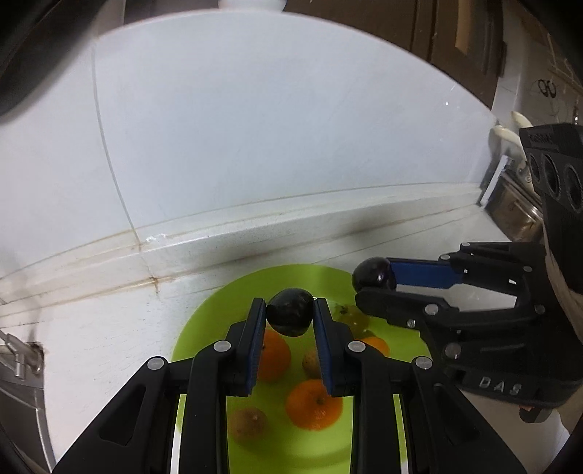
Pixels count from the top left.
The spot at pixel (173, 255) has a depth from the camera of 8.2 inches.
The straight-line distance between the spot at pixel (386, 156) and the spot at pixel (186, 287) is 11.0 inches.
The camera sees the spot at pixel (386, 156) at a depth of 9.6 inches.
